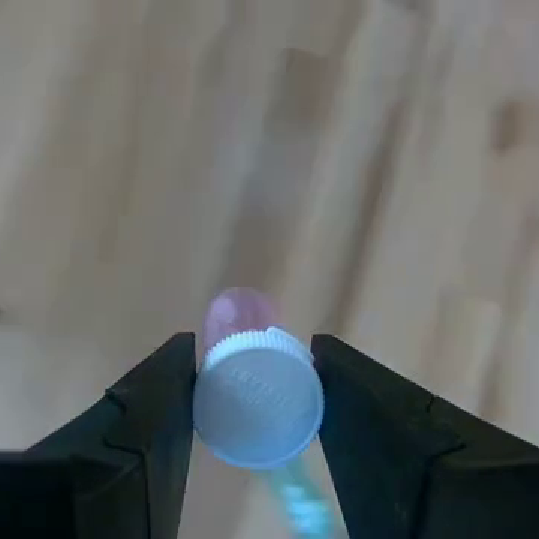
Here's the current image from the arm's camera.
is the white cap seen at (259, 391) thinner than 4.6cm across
Yes.

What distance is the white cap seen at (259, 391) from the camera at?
I'd estimate 3.5in.

